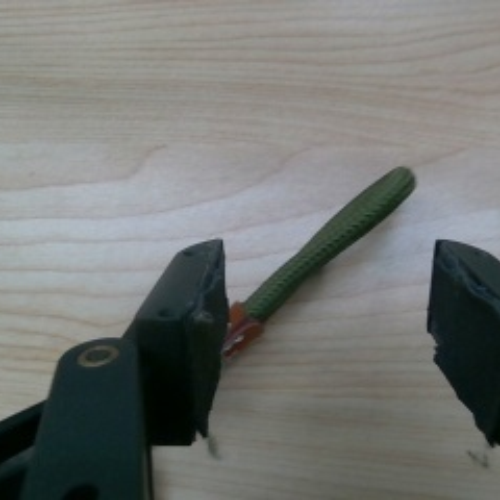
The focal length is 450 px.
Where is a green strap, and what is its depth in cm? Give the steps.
Location: (376, 203)
Opposite edges: (248, 311), (411, 172)
Span in pixels = sqrt((411 - 248)^2 + (311 - 172)^2) = 214 px
Actual span: about 6.3 cm
Distance = focal length * actual span / span in pixels = 450 * 6.3 / 214 = 13.2 cm
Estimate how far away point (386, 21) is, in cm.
17.0
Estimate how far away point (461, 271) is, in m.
0.087
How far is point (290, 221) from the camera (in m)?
0.158
